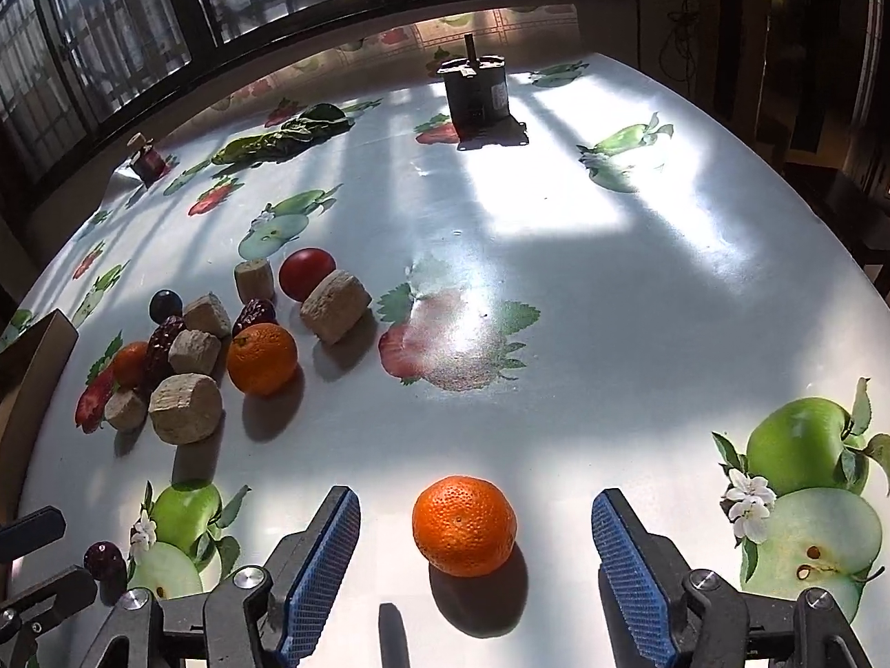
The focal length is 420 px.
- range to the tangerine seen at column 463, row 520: 11.3 cm
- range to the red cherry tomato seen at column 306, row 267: 20.5 cm
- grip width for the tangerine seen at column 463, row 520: 3.0 cm
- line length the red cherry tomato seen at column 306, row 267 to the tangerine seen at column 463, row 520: 15.9 cm
